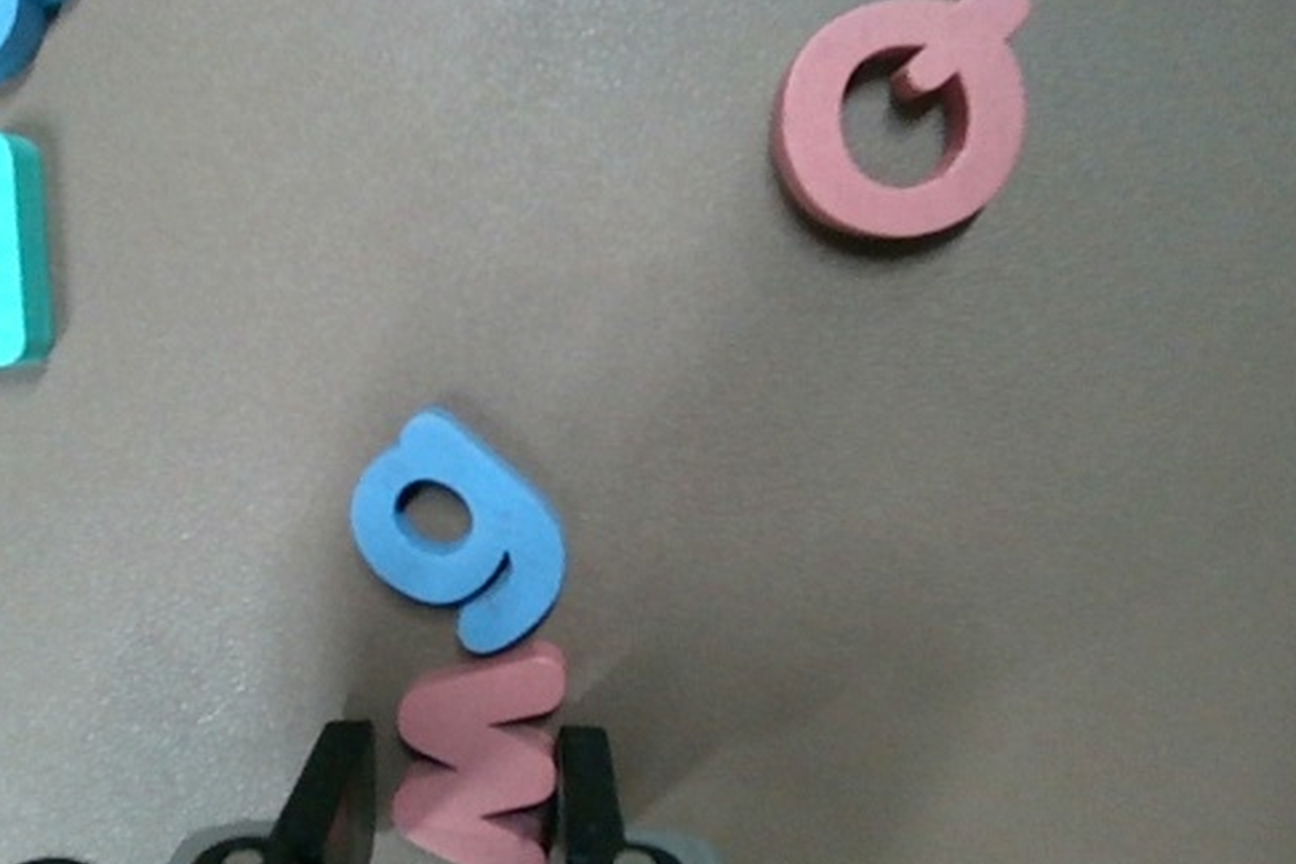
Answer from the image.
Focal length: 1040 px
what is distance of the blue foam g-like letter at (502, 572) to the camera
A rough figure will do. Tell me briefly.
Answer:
The blue foam g-like letter at (502, 572) appears at a camera distance of 6 inches.
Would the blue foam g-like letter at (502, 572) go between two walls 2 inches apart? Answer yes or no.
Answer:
Yes.
